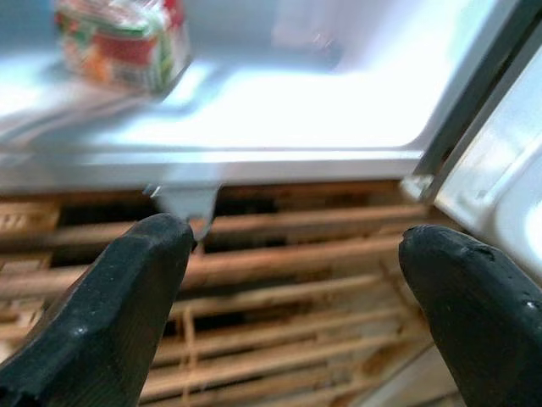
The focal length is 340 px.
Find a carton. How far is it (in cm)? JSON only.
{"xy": [123, 43], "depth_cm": 22.7}
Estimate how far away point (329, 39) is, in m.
0.350
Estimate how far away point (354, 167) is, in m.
0.250
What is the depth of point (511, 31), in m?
0.197
